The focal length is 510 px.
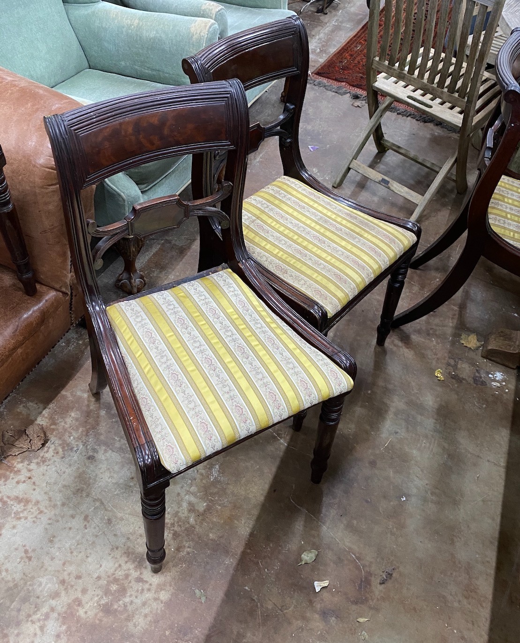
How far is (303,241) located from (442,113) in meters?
1.16

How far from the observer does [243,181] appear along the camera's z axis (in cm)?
118

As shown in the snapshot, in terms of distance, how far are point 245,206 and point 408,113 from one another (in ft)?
6.06

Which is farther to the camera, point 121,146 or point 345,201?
point 345,201

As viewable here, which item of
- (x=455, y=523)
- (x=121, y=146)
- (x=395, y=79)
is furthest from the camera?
(x=395, y=79)

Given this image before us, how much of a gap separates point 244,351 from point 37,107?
2.59ft

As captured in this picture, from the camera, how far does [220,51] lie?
1188mm

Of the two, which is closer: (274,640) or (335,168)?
(274,640)

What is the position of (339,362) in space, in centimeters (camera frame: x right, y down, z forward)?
(18, 9, 115)

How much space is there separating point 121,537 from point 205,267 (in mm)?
763

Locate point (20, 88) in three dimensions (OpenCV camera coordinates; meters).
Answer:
(-0.61, -0.60, 1.30)

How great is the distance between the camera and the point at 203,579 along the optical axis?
1.28 m

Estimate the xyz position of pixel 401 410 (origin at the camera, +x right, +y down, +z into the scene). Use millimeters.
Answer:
(463, 294, 1660)

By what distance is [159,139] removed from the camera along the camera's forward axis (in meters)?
1.01

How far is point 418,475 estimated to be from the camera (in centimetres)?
151

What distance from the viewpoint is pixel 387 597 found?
1283 millimetres

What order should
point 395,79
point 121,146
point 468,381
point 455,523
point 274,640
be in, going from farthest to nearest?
point 395,79 > point 468,381 > point 455,523 > point 274,640 > point 121,146

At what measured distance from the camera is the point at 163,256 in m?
2.02

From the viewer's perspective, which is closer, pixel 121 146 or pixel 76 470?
pixel 121 146

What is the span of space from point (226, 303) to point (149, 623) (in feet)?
2.57

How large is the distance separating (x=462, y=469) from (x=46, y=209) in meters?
1.38

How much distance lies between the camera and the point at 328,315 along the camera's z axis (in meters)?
1.29

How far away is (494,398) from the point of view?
1.71 meters
